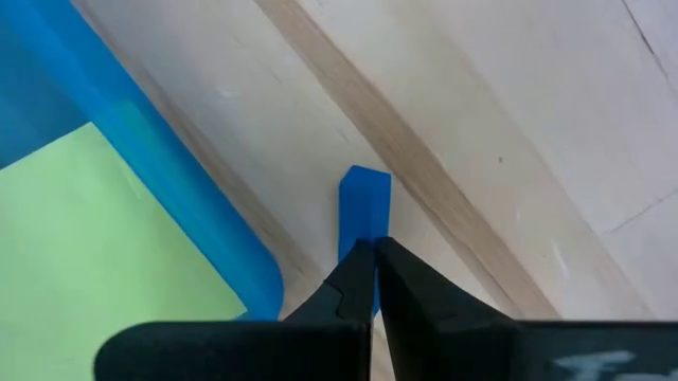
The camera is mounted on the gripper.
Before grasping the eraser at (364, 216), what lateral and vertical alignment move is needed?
Left: 0.3 centimetres / up: 1.0 centimetres
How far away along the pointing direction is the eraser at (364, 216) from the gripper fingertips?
0.6 centimetres
